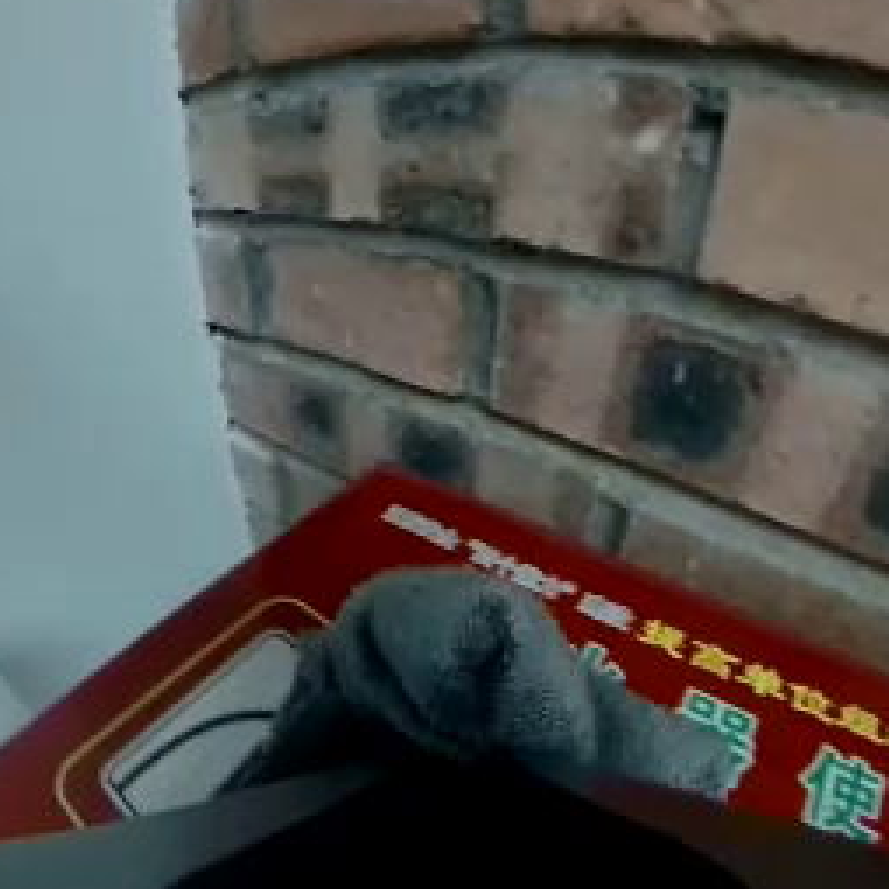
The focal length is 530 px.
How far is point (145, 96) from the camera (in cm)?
18.8
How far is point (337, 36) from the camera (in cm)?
14.6
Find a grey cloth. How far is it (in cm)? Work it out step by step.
Pixel: (442, 666)
Edges: (486, 759), (490, 574)
Size in pixels = sqrt((490 - 486)**2 + (759 - 574)**2) = 185 px
Physical size ~ 3.8 cm
Depth = focal length * physical size / size in pixels = 530 * 3.8 / 185 = 10.9 cm
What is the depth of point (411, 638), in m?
0.103
